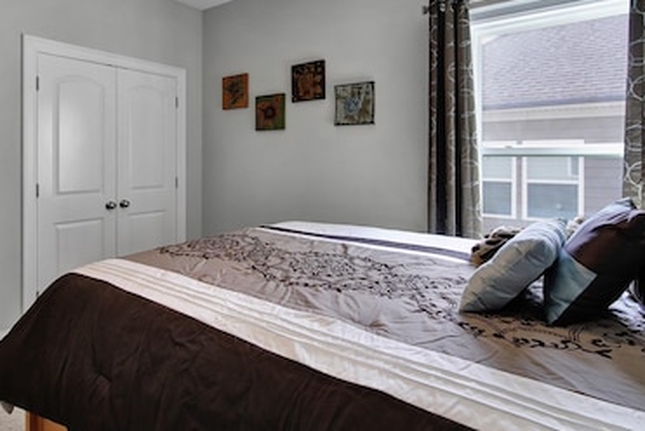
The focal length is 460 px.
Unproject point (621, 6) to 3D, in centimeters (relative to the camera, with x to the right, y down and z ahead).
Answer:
(150, -108, 246)

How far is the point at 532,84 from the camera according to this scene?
2765 millimetres

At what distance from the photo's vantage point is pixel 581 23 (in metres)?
2.59

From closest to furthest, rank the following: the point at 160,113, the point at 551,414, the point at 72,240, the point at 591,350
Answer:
the point at 551,414, the point at 591,350, the point at 72,240, the point at 160,113

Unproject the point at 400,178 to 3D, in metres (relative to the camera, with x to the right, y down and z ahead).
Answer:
(0.49, -0.26, 3.11)

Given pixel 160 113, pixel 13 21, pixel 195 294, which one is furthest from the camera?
pixel 160 113

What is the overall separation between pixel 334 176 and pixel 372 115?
526mm

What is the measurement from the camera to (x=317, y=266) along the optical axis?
1.69 metres

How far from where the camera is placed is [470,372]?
91 centimetres

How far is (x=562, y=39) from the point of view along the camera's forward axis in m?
2.65

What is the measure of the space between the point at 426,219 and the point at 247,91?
181 centimetres

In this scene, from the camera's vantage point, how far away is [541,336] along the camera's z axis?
1.09 m

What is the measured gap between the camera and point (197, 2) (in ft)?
12.3

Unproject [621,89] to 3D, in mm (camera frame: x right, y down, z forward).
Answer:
(1507, -662, 2521)

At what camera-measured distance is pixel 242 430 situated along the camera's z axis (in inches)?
36.5

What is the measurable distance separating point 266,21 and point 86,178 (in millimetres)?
1872

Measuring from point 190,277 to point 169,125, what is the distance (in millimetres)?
2623

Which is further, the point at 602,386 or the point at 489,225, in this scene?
the point at 489,225

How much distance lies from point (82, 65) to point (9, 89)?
1.81 ft

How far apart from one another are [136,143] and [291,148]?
1.25 metres

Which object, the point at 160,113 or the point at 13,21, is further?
the point at 160,113

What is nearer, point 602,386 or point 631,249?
point 602,386

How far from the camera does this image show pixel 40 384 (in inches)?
53.6
